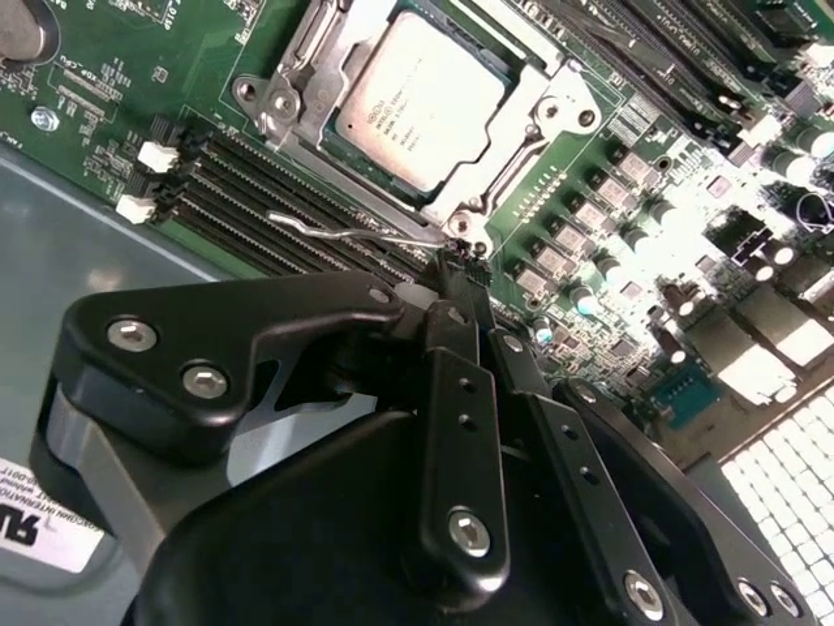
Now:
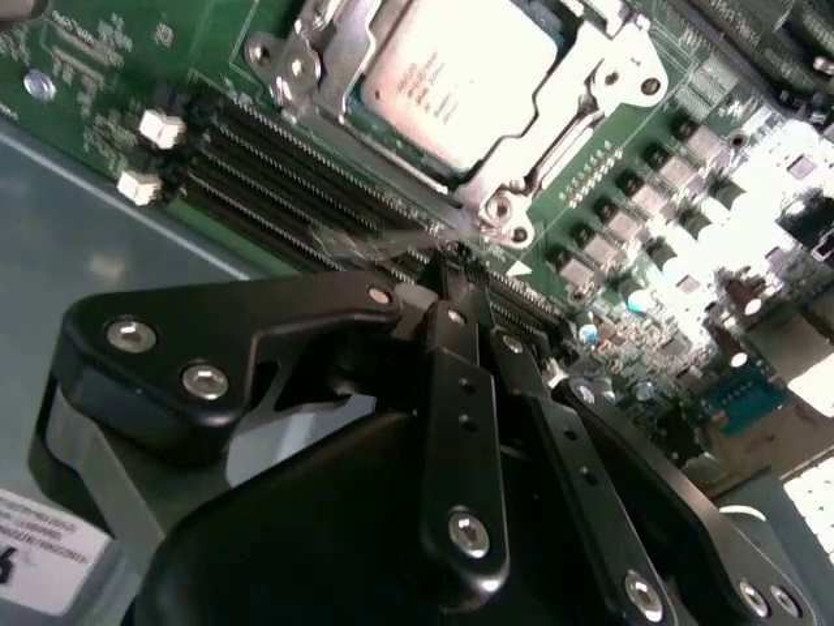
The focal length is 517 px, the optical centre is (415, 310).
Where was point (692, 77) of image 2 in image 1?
[620, 111]
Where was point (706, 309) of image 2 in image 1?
[649, 313]
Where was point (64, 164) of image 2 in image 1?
[65, 189]
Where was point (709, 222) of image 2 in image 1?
[645, 234]
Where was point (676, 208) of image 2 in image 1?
[616, 222]
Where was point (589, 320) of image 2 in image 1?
[545, 324]
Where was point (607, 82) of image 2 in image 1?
[549, 115]
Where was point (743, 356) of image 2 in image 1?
[682, 354]
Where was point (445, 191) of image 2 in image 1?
[412, 210]
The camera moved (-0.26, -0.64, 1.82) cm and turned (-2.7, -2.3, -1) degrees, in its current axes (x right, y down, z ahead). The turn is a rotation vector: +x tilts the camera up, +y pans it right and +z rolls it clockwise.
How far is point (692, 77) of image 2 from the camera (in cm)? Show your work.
Match in image 1: (620, 111)
Lens distortion: small
Corrected for the turn = (620, 111) rotated by (2.7, 2.3, 1) degrees = (653, 83)
Parallax in x = 653 - 692 = -39 px
Pixels from centre = 653 - 415 = 238 px
Depth = (focal length * move right - pixels from centre * move ahead) / parallax = (517 * (-0.26) - 238 * 1.82) / (-39) = (-134.42 - 433.16) / (-39) = -567.58 / (-39) = 14.6 cm
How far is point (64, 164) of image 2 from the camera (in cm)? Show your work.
Match in image 1: (65, 189)
Lens distortion: small
Corrected for the turn = (65, 189) rotated by (2.7, 2.3, 1) degrees = (93, 161)
Parallax in x = 93 - 64 = 29 px
Pixels from centre = 93 - 415 = -322 px
Depth = (focal length * move right - pixels from centre * move ahead) / parallax = (517 * (-0.26) - (-322) * 1.82) / 29 = (-134.42 - (-586.04)) / 29 = 451.62 / 29 = 15.6 cm
